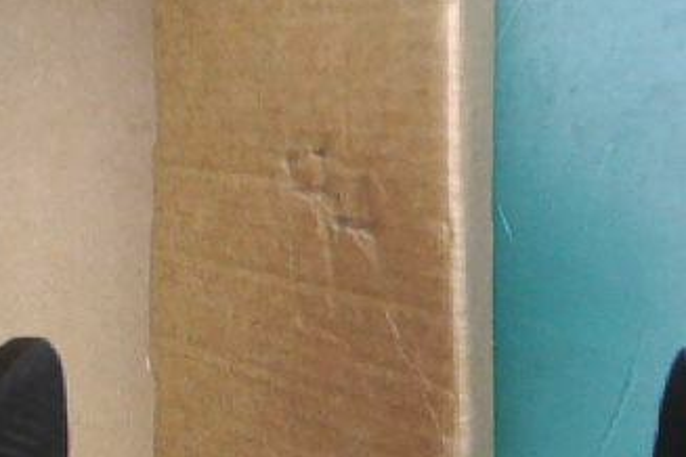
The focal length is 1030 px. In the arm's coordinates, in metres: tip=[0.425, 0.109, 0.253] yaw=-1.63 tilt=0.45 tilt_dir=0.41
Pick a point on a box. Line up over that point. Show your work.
Box: pixel (38, 128)
Where the gripper would land: (481, 279)
Gap right in the image ≈ -0.129 m
Gap up in the image ≈ 0.041 m
Image right, in the arm's axes = (cos(yaw), sin(yaw)) = (cos(-1.63), sin(-1.63)) = (-0.059, -0.998)
Image up, in the arm's axes = (-sin(yaw), cos(yaw)) = (0.998, -0.059)
Move = gap right * image right + gap up * image up = -0.129 * (-0.059, -0.998) + 0.041 * (0.998, -0.059) = (0.049, 0.126) m
Goal = tip + move = (0.425, 0.109) + (0.049, 0.126) = (0.474, 0.235) m
Length of the move = sqrt(0.049^2 + 0.126^2) = 0.135 m
Already lined up (within 0.02 m)? 0.135 >= 0.02, so no
